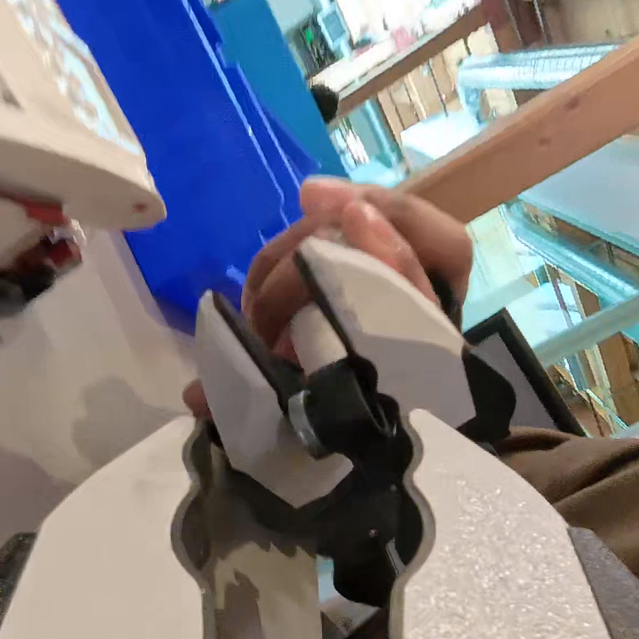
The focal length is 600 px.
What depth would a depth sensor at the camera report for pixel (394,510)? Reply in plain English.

212 millimeters from the camera.

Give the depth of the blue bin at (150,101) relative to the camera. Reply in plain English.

Maybe 405 millimeters.

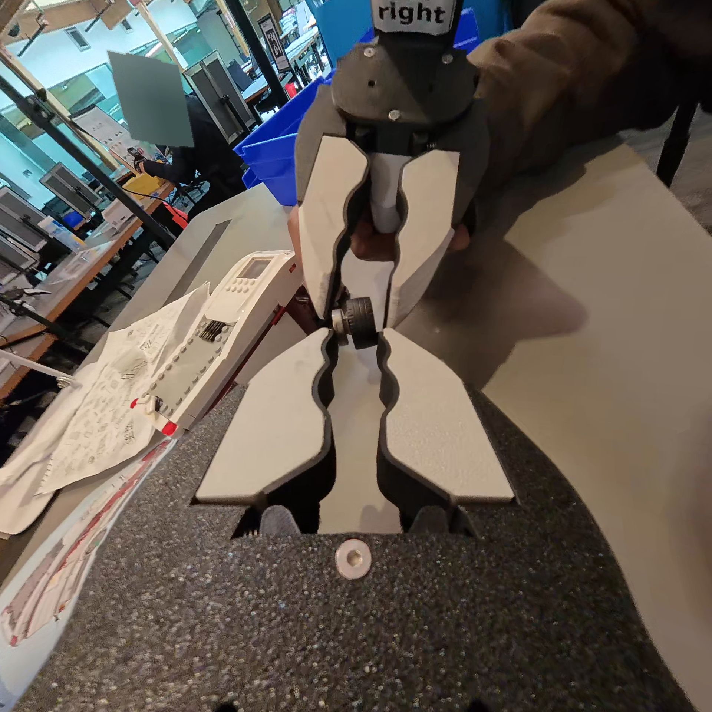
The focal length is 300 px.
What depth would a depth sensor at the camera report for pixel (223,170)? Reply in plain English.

1974 millimeters from the camera.

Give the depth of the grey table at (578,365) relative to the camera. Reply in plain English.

Maybe 172 millimeters.

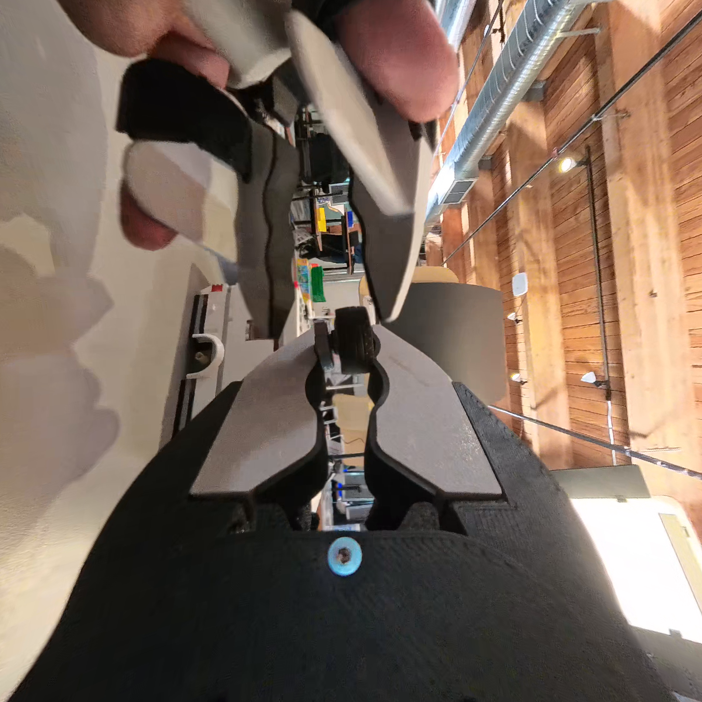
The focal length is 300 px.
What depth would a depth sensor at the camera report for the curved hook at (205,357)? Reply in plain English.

199 millimeters from the camera.

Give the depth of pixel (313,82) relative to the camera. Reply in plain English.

Maybe 60 millimeters.

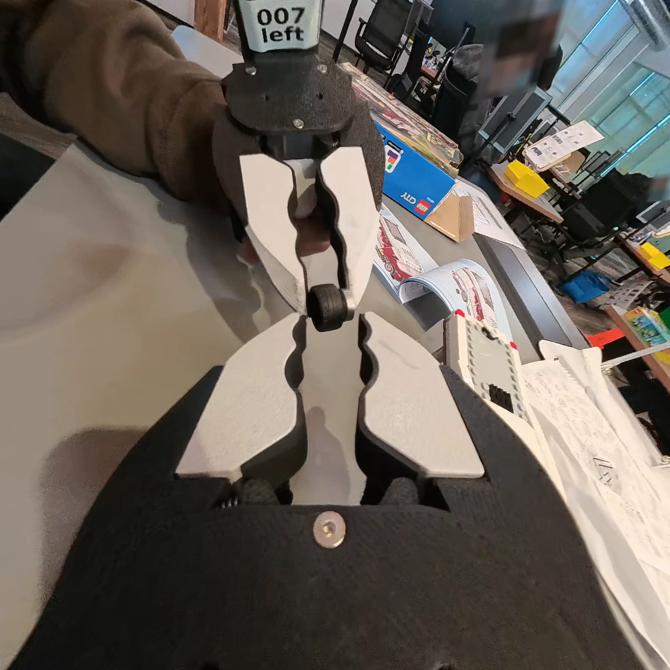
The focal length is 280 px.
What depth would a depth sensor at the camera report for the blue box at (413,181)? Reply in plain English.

440 millimeters from the camera.

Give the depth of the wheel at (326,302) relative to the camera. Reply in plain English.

Maybe 133 millimeters.

